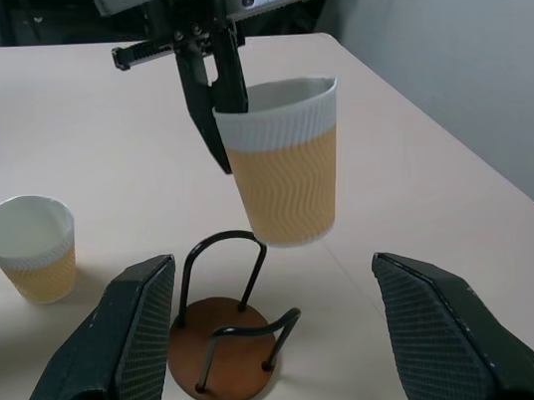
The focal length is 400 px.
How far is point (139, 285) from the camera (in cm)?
7.7
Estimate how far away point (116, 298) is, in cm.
7.5
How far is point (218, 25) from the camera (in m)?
0.20
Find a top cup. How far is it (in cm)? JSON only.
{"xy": [281, 143], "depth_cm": 20.6}
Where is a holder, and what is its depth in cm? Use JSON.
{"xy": [243, 357], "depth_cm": 36.6}
